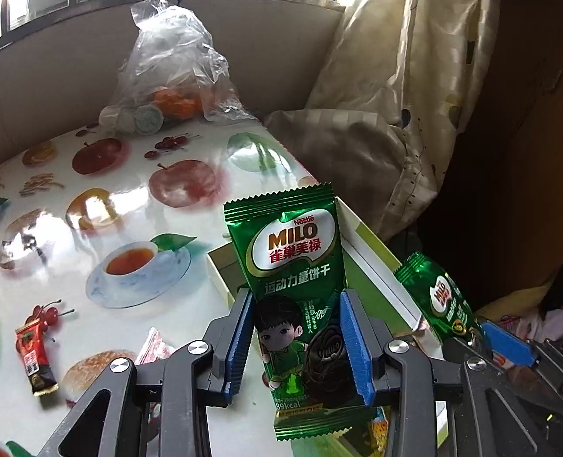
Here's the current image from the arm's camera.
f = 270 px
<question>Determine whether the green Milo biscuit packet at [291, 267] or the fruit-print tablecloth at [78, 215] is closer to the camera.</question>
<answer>The green Milo biscuit packet.</answer>
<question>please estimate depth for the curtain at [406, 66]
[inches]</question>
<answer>16.0 inches.</answer>
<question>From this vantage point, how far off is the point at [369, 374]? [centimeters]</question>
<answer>6.8 centimeters.</answer>
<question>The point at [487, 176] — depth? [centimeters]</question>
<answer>62.9 centimeters.</answer>
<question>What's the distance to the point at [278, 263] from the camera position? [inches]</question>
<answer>4.6 inches.</answer>
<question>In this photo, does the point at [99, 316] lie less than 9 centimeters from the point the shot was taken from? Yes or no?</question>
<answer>No.</answer>
